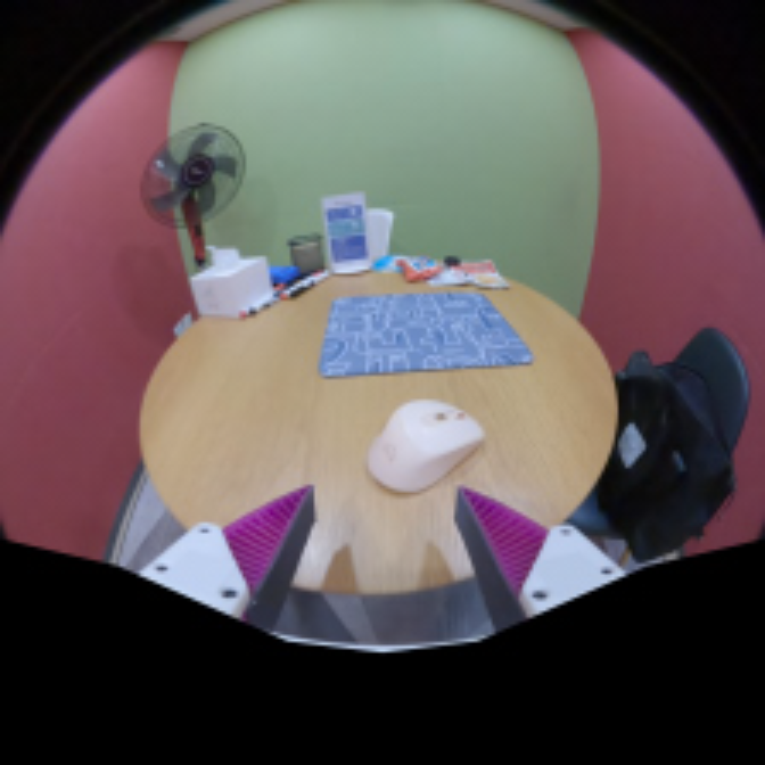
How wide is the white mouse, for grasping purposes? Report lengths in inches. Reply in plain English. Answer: 3.8 inches
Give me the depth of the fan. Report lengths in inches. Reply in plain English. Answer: It's about 27.5 inches away.
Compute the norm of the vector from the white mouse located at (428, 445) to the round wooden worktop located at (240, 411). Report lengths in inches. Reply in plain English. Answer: Roughly 9.1 inches.
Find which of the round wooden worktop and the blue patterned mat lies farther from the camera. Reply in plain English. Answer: The blue patterned mat lies farther out.
